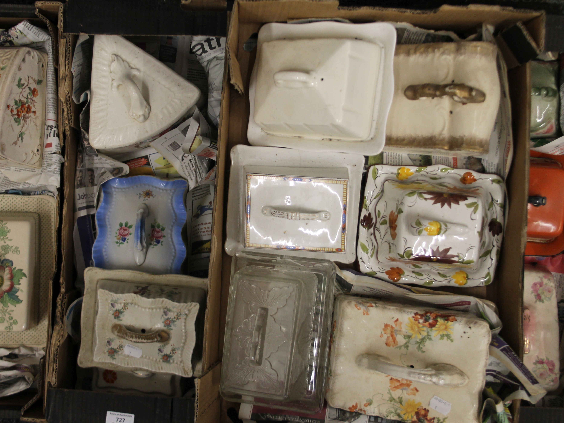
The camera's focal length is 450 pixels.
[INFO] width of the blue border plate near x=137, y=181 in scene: 12.4 centimeters
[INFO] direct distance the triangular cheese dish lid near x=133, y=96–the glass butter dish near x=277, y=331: 34.6 centimeters
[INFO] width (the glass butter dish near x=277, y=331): 12.8 centimeters
